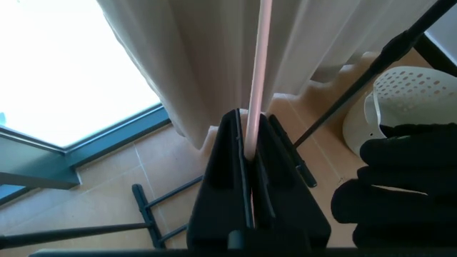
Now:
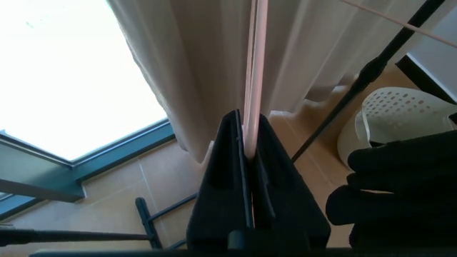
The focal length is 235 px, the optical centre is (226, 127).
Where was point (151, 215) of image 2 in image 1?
[149, 202]
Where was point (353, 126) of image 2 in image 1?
[362, 109]
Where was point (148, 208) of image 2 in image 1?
[145, 195]
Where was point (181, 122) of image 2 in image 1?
[176, 109]
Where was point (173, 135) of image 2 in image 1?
[168, 120]
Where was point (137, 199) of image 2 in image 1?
[134, 186]
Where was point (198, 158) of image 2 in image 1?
[196, 144]
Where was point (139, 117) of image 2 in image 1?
[133, 100]
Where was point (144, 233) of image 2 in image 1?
[142, 220]
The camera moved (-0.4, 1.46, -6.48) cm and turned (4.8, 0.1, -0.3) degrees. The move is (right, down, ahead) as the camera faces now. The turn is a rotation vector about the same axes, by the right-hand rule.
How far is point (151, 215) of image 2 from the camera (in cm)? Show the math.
Match in image 1: (149, 202)
Lens distortion: small
Corrected for the turn = (149, 202) rotated by (-4.8, -0.1, 0.3) degrees = (146, 224)
Parallax in y = 224 − 215 = 9 px, too small to triangulate
Depth ≈ 111.2 cm
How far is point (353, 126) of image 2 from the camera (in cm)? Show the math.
Match in image 1: (362, 109)
Lens distortion: small
Corrected for the turn = (362, 109) rotated by (-4.8, -0.1, 0.3) degrees = (361, 129)
Parallax in x = 361 − 353 = 8 px, too small to triangulate
Depth ≈ 102.0 cm
